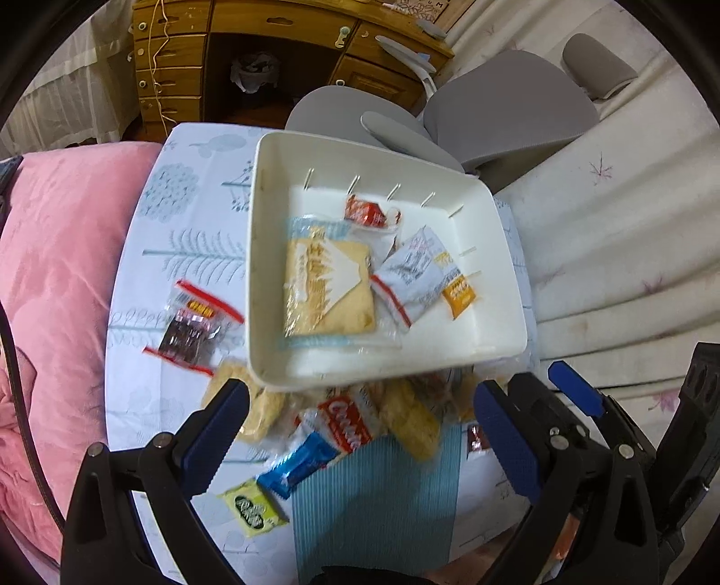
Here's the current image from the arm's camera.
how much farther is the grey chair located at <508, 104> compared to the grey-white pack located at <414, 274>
Estimated 18.0cm.
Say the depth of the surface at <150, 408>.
20.7cm or so.
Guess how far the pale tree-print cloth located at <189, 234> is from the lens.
Depth: 26.5cm.
